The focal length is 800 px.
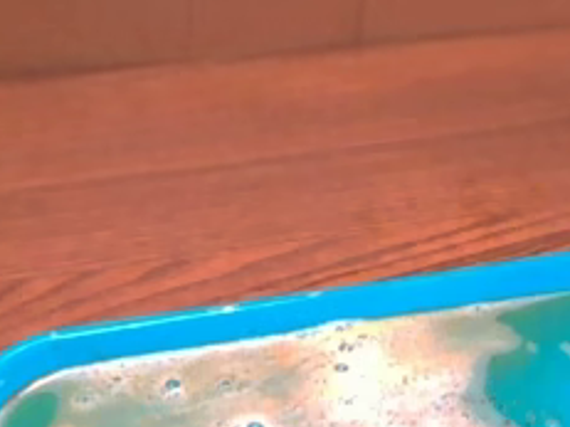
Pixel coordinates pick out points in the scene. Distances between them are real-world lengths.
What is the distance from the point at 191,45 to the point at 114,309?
11.95 inches

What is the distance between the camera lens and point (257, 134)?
533mm

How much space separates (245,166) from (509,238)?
157 millimetres

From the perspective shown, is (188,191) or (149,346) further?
(188,191)

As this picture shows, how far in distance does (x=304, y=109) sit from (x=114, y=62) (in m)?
0.159

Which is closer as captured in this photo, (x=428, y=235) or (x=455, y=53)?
(x=428, y=235)

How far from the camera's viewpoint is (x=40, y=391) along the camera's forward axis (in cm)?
32.1

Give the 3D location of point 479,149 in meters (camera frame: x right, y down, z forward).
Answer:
(0.123, -0.042, 0.532)

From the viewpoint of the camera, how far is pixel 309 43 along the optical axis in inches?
25.81

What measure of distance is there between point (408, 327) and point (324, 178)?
139 mm

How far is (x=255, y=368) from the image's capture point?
343 mm

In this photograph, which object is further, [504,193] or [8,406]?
[504,193]

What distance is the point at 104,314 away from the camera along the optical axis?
1.222ft

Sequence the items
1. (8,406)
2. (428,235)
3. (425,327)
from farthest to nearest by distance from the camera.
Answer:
(428,235) → (425,327) → (8,406)

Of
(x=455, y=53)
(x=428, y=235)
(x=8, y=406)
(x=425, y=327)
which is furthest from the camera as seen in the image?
(x=455, y=53)

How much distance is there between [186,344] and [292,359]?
0.046 meters

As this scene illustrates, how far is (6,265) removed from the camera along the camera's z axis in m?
0.397

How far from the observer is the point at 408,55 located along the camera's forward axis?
658mm

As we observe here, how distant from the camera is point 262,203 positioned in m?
0.462

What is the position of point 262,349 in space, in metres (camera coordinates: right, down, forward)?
(-0.011, 0.058, 0.353)

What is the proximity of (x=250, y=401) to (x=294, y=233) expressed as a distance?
0.423 ft

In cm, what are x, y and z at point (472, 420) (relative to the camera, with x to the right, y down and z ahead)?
(7.1, 8.0, 32.9)

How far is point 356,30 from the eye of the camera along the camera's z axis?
0.664 m
